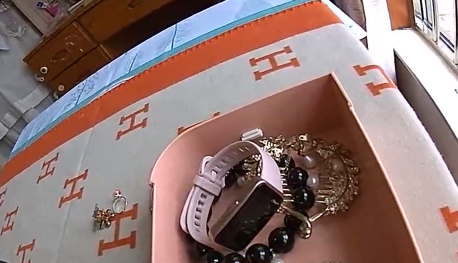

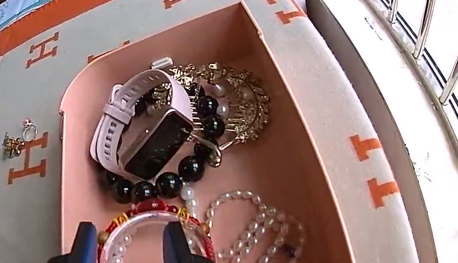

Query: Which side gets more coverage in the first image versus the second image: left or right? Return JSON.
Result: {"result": "left"}
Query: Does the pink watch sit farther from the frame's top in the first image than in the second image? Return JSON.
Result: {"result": "yes"}
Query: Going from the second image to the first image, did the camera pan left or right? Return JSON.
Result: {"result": "left"}
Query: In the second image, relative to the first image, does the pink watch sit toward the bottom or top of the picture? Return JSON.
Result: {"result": "top"}
